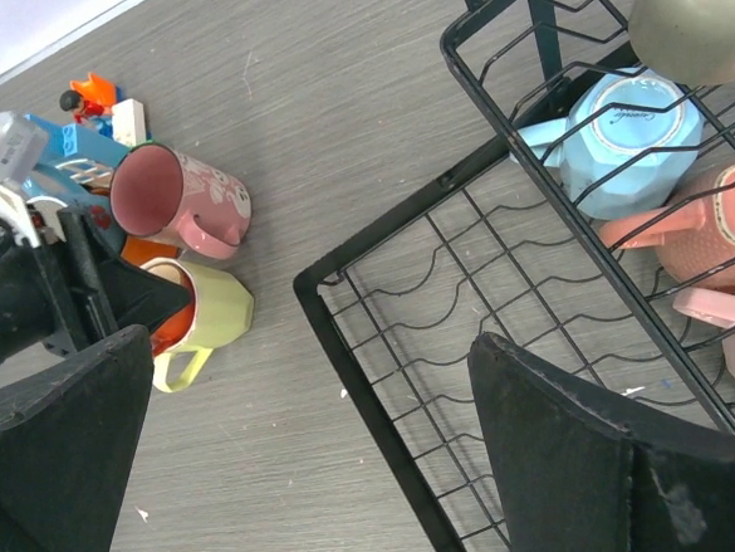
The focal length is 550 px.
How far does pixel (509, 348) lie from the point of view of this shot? Around 0.128m
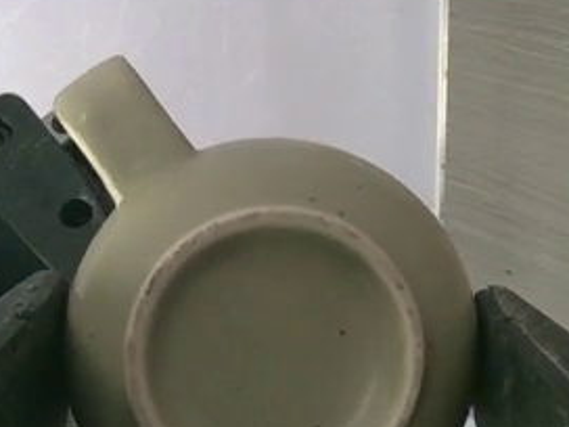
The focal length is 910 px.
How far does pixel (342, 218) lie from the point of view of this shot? Around 0.120m
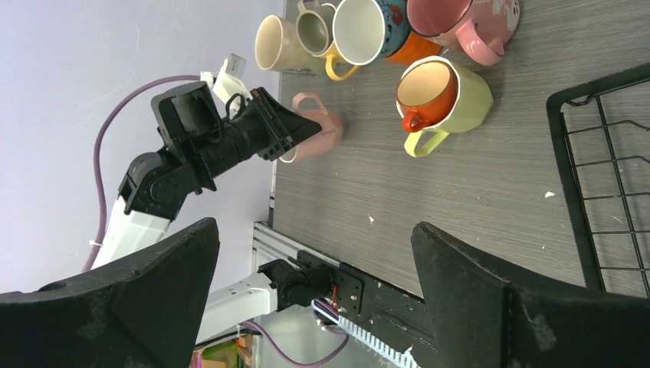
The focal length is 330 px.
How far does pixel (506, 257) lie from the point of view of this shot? Around 0.422m
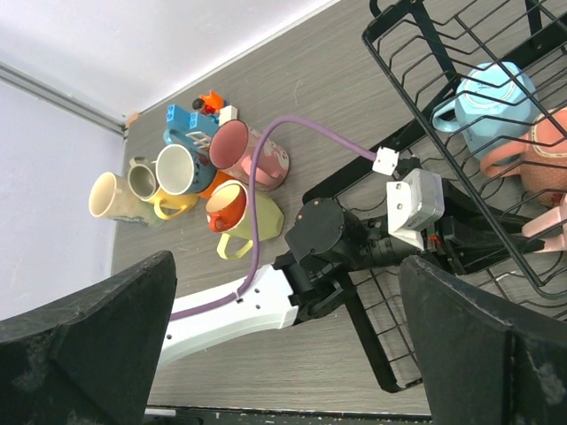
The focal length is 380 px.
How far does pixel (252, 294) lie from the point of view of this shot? Around 0.414m
